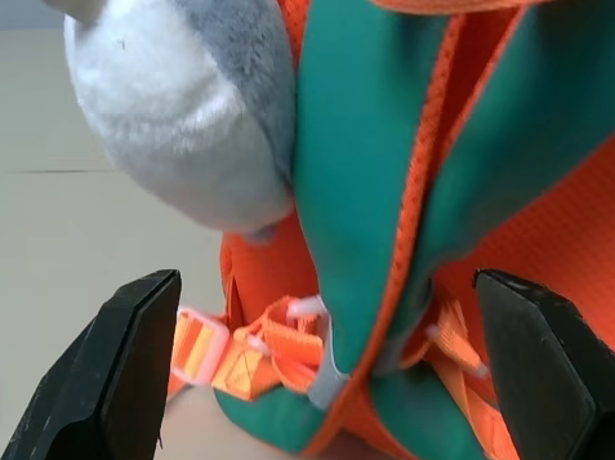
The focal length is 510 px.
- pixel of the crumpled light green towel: crumpled light green towel not visible
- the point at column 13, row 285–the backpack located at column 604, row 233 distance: 15.9 in
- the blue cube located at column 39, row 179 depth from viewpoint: no blue cube in this image
